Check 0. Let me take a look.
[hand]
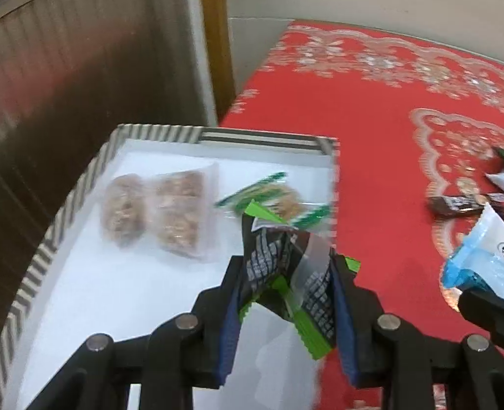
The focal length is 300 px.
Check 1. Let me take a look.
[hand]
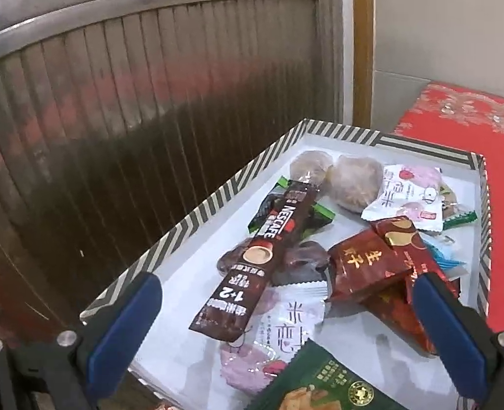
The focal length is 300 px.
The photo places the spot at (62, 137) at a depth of 9.1 inches.
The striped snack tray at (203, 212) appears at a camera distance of 9.8 inches.
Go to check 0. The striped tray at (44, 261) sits 8.1 inches from the camera.
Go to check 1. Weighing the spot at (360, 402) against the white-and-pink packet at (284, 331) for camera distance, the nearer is the spot at (360, 402).
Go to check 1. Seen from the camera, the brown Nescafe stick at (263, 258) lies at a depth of 6.6 inches.
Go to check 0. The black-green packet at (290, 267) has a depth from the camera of 4.1 inches.
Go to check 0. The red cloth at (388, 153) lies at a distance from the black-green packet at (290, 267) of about 9.3 inches.
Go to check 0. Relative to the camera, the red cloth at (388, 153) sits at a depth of 11.4 inches.
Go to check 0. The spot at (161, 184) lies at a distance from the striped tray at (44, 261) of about 4.8 inches.
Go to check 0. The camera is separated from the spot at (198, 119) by 28.5 inches.
